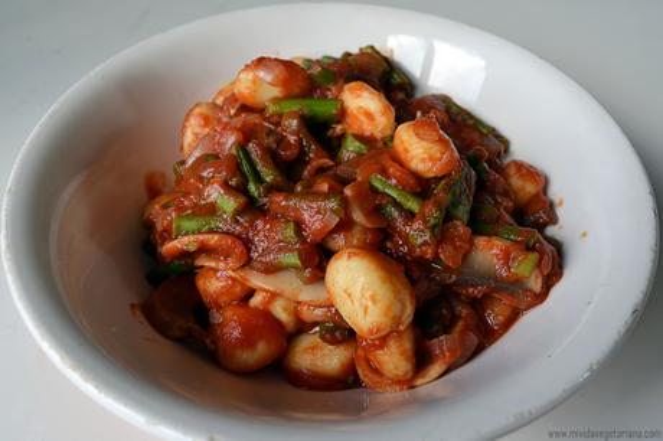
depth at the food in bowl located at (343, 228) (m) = 0.368
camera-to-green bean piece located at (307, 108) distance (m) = 0.405
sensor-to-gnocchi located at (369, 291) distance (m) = 0.348
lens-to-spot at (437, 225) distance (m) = 0.371
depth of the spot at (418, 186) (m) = 0.380
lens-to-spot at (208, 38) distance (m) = 0.460
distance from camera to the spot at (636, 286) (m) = 0.348
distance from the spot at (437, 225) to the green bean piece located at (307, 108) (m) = 0.069
